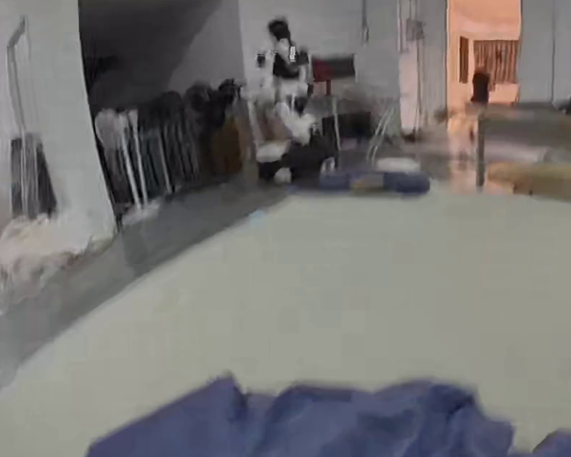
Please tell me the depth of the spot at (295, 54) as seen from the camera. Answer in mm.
3668 millimeters
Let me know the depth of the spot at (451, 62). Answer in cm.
611.0 centimeters
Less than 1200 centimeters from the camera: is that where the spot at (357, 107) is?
yep
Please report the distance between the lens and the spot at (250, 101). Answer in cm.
509.1 centimeters
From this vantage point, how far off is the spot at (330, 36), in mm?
5775 millimeters
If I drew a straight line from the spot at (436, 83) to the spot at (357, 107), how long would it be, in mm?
1595 millimeters
